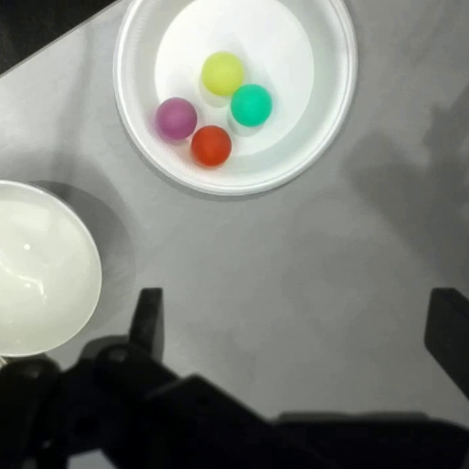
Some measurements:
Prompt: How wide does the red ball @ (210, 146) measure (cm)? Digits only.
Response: 3.9

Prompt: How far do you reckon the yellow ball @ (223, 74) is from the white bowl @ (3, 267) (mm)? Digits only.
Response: 296

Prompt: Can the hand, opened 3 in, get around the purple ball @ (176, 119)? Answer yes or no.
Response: Yes

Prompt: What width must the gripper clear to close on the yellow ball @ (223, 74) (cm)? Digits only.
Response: 3.9

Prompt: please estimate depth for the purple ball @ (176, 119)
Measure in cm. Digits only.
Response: 44.6

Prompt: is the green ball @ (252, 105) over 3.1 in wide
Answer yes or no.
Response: No

